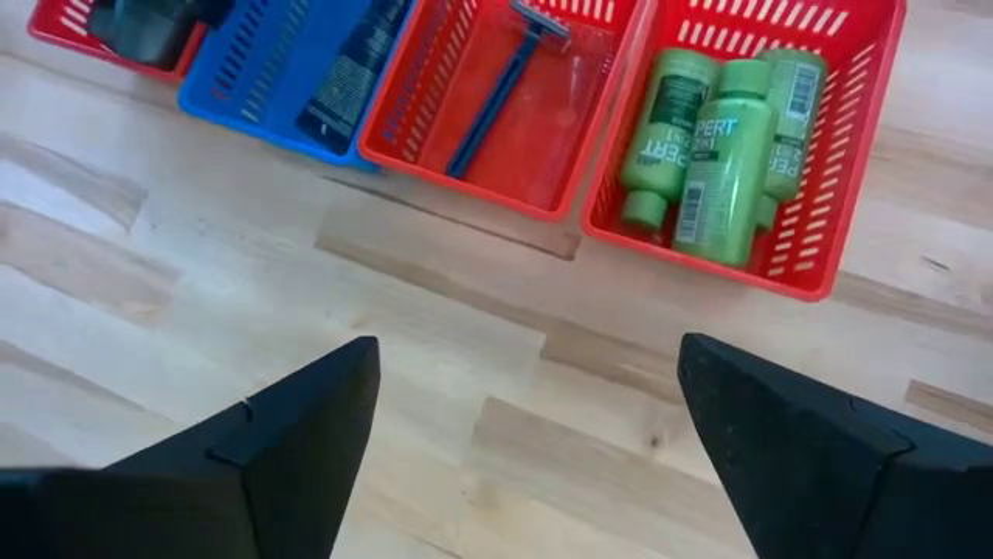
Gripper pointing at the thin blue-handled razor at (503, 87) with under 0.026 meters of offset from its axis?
no
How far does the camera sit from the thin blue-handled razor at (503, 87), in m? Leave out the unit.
0.304
